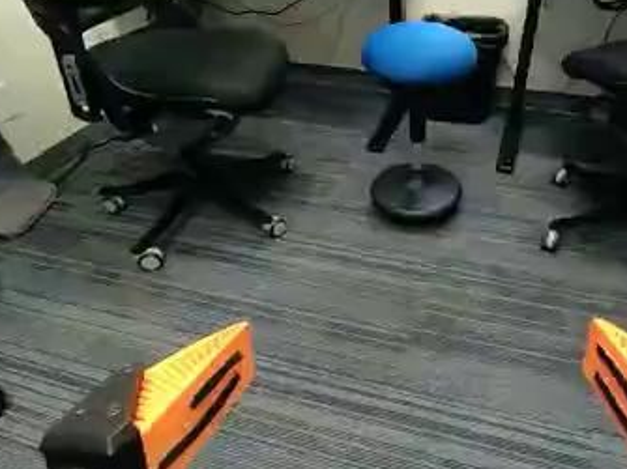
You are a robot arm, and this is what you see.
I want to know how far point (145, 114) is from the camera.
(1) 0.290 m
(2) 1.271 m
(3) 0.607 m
(2) 1.271 m
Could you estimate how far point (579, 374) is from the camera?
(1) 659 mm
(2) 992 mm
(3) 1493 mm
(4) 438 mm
(2) 992 mm
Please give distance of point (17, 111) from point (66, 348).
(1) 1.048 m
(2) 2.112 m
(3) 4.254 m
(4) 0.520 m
(1) 1.048 m
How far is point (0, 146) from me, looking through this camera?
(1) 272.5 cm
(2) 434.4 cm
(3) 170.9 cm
(3) 170.9 cm
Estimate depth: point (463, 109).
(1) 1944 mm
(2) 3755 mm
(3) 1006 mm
(1) 1944 mm
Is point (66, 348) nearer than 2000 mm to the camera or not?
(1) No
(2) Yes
(2) Yes
